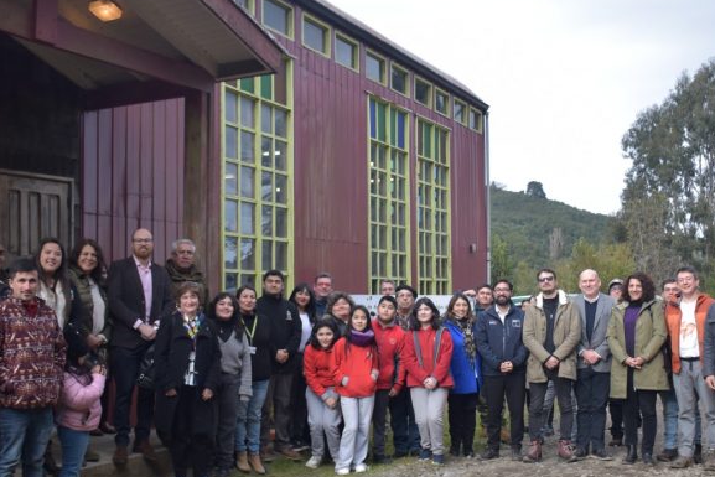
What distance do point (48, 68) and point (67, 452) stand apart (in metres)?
4.01

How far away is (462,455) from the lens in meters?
7.83

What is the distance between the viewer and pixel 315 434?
7369 mm

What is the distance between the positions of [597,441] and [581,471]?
0.66 metres

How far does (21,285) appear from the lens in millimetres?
4917

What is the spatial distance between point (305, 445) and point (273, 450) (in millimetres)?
383

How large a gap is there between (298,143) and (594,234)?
183 feet

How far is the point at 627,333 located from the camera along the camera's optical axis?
24.1 feet

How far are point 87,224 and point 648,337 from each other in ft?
17.8

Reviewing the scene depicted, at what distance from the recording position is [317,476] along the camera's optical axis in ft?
22.8

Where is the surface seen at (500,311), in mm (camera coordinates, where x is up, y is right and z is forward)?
(-700, 1362, 7754)

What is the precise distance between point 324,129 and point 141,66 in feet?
18.6

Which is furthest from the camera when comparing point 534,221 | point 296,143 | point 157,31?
point 534,221

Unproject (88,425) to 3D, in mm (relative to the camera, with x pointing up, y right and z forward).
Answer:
(-1232, -1770, 5305)

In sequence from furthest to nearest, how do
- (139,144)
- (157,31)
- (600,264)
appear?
(600,264)
(139,144)
(157,31)

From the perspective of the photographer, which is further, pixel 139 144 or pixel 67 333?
pixel 139 144

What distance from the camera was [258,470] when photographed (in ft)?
23.1

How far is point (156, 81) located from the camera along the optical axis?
7561 millimetres

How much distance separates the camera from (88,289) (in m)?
6.05

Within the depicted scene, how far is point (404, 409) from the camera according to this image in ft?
25.8

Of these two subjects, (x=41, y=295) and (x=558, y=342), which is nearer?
(x=41, y=295)

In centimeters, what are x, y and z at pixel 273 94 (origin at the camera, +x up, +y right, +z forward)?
(193, -113, 1096)

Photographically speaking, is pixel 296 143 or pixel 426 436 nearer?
pixel 426 436
